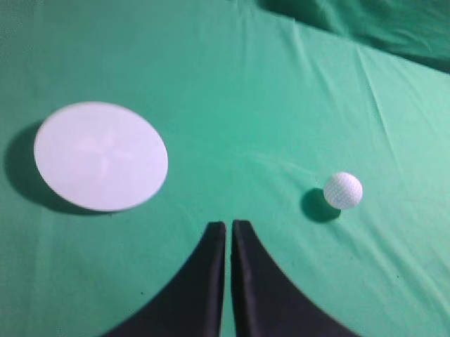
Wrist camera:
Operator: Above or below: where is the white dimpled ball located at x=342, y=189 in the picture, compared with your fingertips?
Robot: above
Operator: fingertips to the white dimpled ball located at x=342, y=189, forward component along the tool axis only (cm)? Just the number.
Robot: 22.9
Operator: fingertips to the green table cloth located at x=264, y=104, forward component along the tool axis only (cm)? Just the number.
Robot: 36.6
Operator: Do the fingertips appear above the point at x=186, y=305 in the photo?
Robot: yes
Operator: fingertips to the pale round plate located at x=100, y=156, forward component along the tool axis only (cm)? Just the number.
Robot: 20.4
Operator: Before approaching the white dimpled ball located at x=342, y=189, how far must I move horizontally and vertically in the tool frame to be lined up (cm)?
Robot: right 12.0; down 9.1
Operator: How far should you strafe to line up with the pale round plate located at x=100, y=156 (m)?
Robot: left 0.121
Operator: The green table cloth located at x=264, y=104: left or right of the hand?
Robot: right
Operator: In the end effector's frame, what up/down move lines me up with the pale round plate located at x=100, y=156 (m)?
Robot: down 0.044
